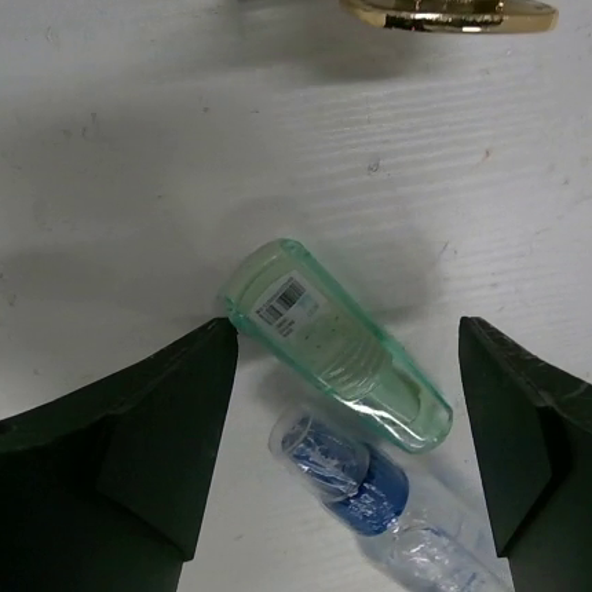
Operator: If y counts upward from the bottom of the image, does min(y of the blue cap at [355, 481], y of the translucent green tube at [282, 299]) equal the y of the blue cap at [355, 481]?
(a) yes
(b) no
Robot: a
Operator: If the photo were read like a map with north at the top, which of the translucent green tube at [282, 299] or the blue cap at [355, 481] would be further north?
(a) the blue cap
(b) the translucent green tube
Robot: b
